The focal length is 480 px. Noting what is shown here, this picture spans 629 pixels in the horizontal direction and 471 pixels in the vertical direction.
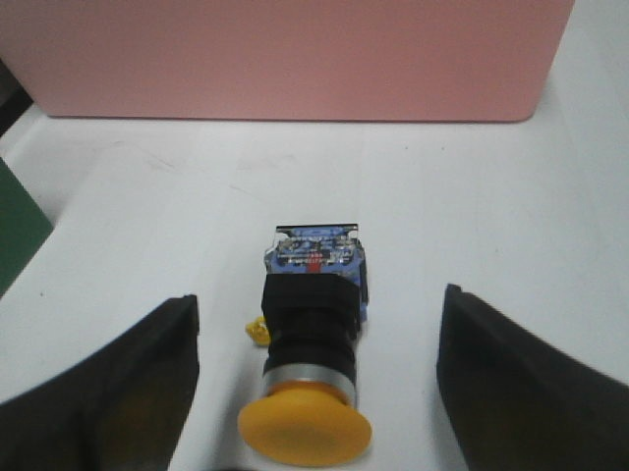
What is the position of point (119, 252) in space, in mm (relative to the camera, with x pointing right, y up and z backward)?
(-93, -19, -230)

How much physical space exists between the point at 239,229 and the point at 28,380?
0.104m

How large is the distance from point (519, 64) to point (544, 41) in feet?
0.047

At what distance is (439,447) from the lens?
15.6 centimetres

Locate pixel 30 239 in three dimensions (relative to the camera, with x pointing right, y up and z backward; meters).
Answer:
(-0.135, -0.012, -0.230)

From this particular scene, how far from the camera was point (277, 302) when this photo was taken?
16.0 cm

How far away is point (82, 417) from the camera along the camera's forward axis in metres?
0.068

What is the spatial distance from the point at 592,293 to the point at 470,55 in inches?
4.66

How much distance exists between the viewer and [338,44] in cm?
23.5

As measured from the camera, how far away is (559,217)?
21.5 centimetres

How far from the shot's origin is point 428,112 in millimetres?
258

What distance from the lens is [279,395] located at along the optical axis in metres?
0.138

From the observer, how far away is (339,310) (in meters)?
0.157

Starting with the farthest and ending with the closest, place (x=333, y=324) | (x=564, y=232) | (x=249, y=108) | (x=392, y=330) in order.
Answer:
(x=249, y=108) > (x=564, y=232) > (x=392, y=330) > (x=333, y=324)

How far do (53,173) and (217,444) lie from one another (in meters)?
0.192

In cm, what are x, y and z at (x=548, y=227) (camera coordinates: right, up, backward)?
(10.2, -0.6, -21.2)

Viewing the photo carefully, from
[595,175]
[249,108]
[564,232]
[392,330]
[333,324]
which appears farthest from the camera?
[249,108]

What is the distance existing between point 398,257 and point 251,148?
11.0 cm

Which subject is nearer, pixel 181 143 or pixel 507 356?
pixel 507 356

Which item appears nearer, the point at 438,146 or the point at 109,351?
the point at 109,351

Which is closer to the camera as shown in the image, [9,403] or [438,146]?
[9,403]

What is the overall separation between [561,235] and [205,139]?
0.192m

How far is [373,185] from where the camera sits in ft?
0.789
